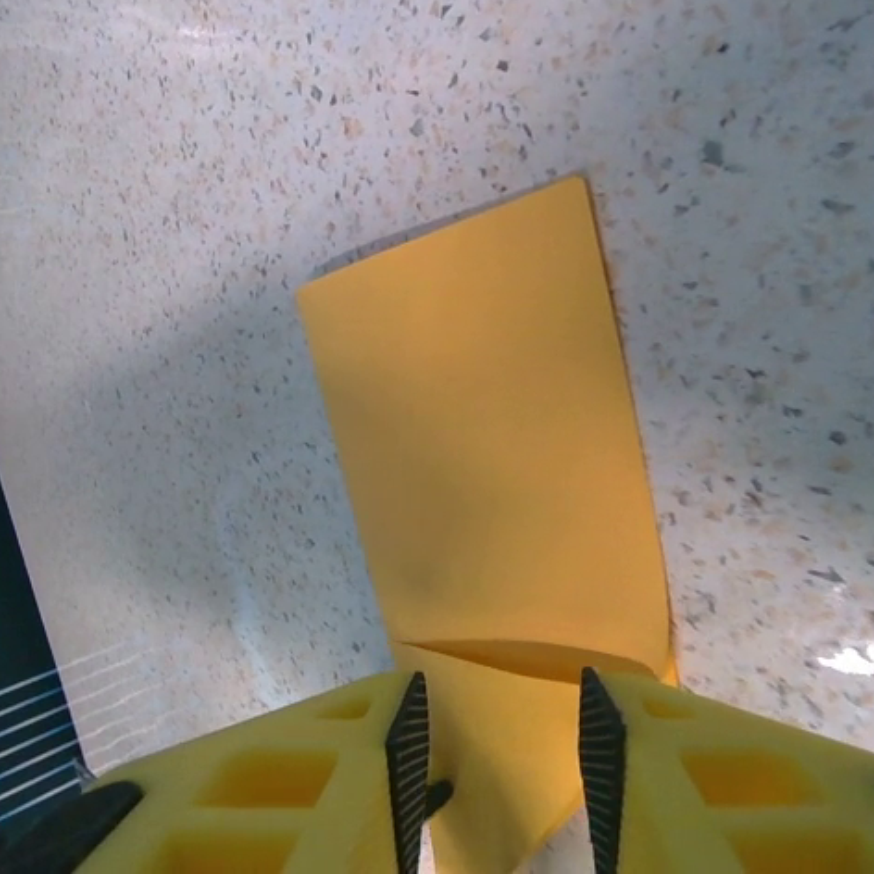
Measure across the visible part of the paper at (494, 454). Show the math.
True size ≈ 13.0 cm
Opposite edges: (439, 231), (579, 791)
Apparent size = √((579 − 439)² + (791 − 231)²) = 577 px
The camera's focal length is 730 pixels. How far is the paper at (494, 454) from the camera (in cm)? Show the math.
Depth = focal length × true size / apparent size = 730 × 13.0 / 577 = 16.4 cm
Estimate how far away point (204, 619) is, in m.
0.332
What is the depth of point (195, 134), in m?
0.229
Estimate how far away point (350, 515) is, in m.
0.215
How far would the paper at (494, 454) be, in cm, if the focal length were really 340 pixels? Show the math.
Depth = focal length × true size / apparent size = 340 × 13.0 / 577 = 7.7 cm
